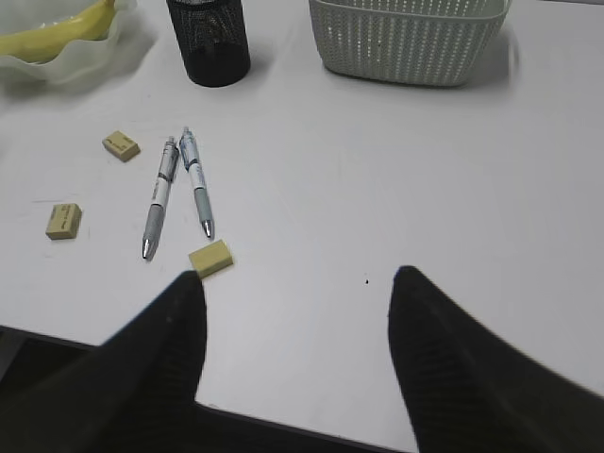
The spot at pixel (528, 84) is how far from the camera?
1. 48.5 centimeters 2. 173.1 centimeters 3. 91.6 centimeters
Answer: 1
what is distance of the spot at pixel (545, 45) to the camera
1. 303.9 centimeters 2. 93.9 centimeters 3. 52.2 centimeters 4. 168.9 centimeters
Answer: 3
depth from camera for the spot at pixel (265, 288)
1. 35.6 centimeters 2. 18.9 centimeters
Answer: 1
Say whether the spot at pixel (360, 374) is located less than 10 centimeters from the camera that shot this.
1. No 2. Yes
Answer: 1
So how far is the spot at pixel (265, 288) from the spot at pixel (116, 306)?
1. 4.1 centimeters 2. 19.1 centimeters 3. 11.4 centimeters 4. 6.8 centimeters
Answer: 3
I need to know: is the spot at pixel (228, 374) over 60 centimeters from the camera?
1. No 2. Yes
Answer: 1
